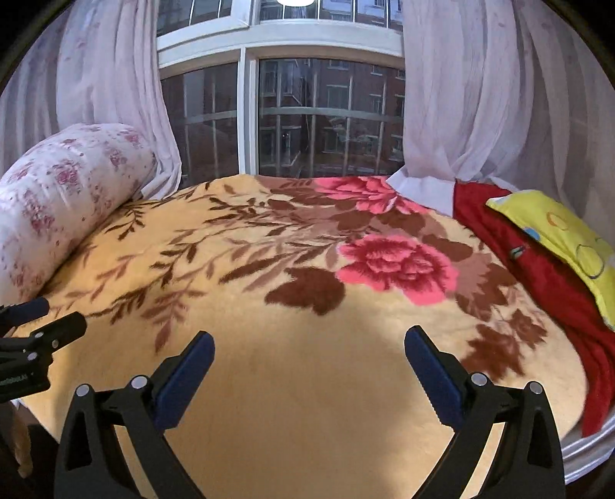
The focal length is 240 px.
Q: What is the distance between the camera and point [167, 293]? Answer in mm. Format: JSON
A: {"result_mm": 286}
Q: Distance to point [423, 209] exceeds distance to point [369, 318] by how much? Answer in mm. Format: JSON
A: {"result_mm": 245}
Q: Range to point [374, 433]? Answer in mm. Format: JSON
A: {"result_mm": 138}
Q: Quick one: point [121, 256] nearer the lens than point [358, 336]? Format: JSON
A: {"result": false}
Q: What's the camera depth reading for point [465, 290]? Answer in mm. Format: JSON
A: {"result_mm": 310}
